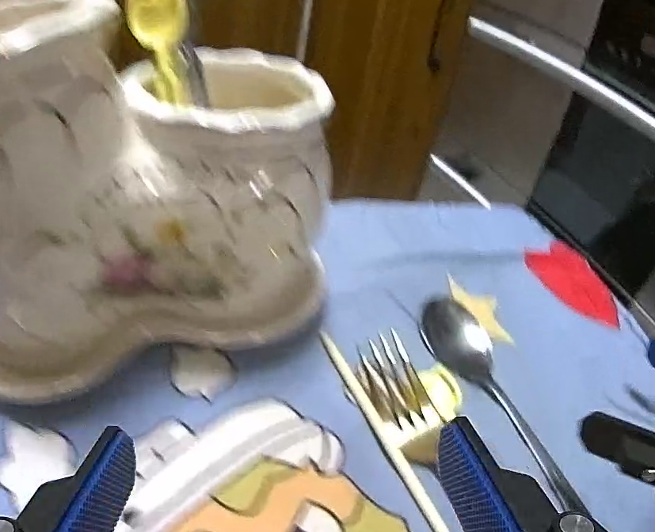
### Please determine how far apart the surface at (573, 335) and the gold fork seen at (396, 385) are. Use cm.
13.5 cm

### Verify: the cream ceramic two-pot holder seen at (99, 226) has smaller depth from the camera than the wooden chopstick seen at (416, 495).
Yes

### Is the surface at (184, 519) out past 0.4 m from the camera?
No

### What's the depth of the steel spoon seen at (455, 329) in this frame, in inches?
10.1 in

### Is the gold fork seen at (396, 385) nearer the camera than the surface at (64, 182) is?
No

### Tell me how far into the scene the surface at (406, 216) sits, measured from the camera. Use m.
0.339 m

